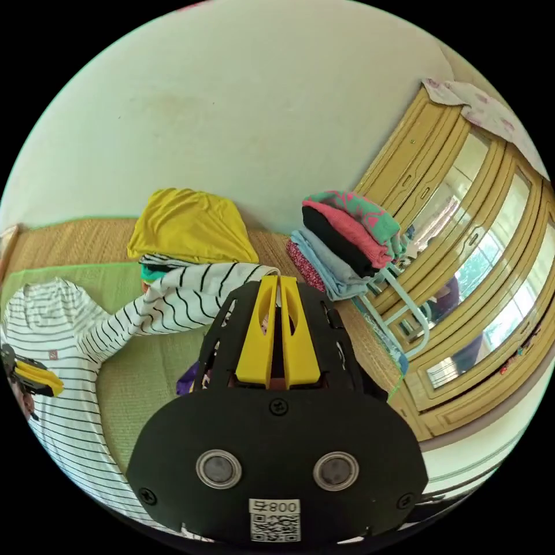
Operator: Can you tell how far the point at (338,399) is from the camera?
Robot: 4.6 centimetres
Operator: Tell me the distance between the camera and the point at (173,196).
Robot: 48.5 centimetres
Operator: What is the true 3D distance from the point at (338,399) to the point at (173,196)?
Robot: 69.8 centimetres
